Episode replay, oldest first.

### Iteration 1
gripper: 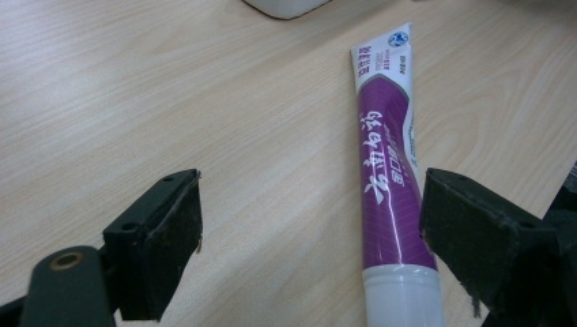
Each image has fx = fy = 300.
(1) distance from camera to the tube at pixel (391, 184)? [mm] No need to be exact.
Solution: That's 127 mm.
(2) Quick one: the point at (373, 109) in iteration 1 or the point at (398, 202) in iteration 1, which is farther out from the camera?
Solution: the point at (373, 109) in iteration 1
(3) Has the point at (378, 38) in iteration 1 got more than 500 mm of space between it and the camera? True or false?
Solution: false

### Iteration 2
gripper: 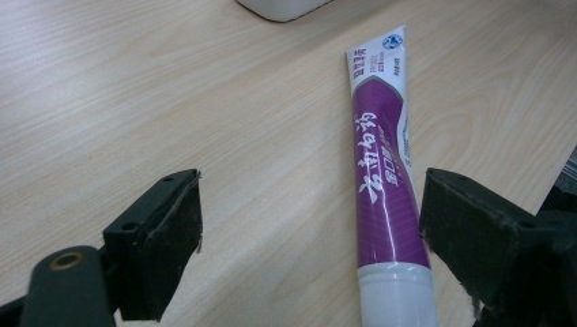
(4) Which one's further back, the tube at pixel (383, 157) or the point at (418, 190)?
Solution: The more distant is the point at (418, 190).
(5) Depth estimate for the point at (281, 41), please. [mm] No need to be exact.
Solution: 230 mm.
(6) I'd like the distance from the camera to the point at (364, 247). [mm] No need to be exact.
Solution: Depth: 121 mm.
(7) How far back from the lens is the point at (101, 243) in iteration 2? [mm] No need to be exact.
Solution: The depth is 130 mm.
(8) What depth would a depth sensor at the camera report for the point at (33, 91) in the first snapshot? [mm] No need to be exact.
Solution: The point at (33, 91) in the first snapshot sits about 173 mm away.

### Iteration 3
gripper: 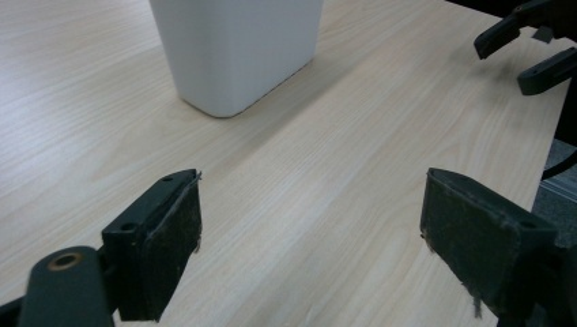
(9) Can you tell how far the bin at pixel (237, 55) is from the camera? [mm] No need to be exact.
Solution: Somewhere near 203 mm.
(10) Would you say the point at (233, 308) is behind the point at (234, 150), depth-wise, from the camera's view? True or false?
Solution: false
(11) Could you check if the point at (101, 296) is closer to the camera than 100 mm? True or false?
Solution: true
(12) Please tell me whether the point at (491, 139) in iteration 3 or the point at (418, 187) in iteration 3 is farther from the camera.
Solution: That would be the point at (491, 139) in iteration 3.
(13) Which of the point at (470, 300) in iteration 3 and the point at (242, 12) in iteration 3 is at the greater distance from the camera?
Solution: the point at (242, 12) in iteration 3
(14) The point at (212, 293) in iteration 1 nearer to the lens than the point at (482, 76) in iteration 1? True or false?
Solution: true
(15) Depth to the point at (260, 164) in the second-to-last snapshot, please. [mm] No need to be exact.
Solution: It's 162 mm away.
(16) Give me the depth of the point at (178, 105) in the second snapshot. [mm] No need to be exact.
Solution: 181 mm, roughly.
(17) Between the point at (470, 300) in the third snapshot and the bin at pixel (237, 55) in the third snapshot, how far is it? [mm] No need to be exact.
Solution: Around 205 mm, point to point.
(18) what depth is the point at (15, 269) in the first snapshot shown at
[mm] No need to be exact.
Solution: I'd estimate 119 mm.
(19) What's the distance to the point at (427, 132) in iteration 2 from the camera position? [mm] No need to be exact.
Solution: About 188 mm.
